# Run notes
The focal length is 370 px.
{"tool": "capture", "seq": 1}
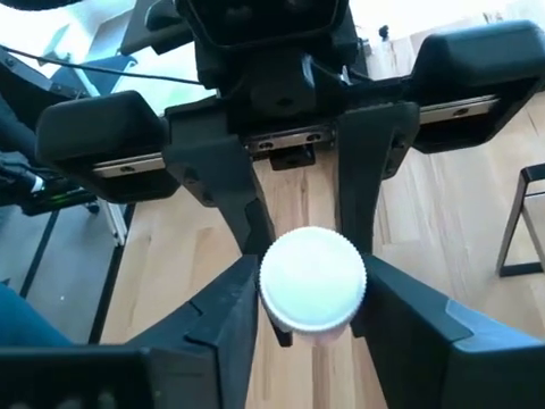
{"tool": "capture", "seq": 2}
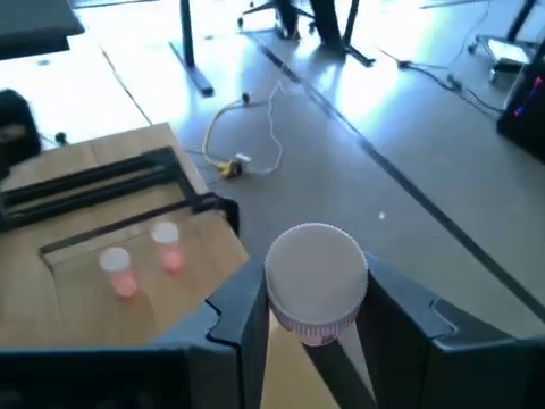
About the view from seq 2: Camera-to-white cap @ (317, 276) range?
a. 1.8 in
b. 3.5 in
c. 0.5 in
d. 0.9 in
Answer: b. 3.5 in
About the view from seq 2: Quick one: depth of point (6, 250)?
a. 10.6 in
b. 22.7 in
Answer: b. 22.7 in
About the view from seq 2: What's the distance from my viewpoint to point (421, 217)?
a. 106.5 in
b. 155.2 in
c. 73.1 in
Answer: c. 73.1 in
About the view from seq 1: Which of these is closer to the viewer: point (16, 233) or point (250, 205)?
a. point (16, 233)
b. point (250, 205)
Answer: b. point (250, 205)
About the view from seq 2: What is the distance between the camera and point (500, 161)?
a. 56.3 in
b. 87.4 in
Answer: b. 87.4 in
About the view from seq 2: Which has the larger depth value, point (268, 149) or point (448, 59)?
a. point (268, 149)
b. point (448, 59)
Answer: b. point (448, 59)
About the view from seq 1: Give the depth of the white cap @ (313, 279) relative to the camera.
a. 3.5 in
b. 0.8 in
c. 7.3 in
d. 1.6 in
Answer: a. 3.5 in
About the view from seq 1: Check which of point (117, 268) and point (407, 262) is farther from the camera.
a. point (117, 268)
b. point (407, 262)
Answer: a. point (117, 268)
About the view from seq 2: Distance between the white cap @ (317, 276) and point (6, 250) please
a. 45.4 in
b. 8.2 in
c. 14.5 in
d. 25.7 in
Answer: d. 25.7 in
